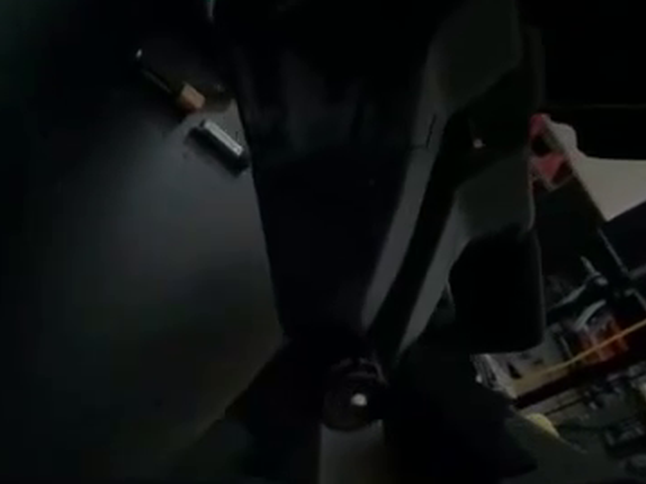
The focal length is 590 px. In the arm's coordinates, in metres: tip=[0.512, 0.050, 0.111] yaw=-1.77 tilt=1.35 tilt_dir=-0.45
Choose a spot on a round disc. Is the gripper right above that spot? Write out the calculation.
Round disc: pixel (349, 393)
Spot straight below the gripper: (345, 356)
Gap right in the picture ≈ -0.011 m
Gap up in the picture ≈ -0.018 m
Picture right, in the arm's axes = (cos(yaw), sin(yaw)) = (cos(-1.77), sin(-1.77)) = (-0.198, -0.980)
Picture up, in the arm's axes = (-sin(yaw), cos(yaw)) = (0.980, -0.198)
Move = gap right * picture right + gap up * picture up = -0.011 * (-0.198, -0.980) + (-0.018) * (0.980, -0.198) = (-0.015, 0.014) m
Target = tip + move = (0.512, 0.050) + (-0.015, 0.014) = (0.497, 0.064) m
Length of the move = sqrt((-0.015)^2 + 0.014^2) = 0.021 m
Lined up (within 0.02 m)? 0.021 >= 0.02, so no
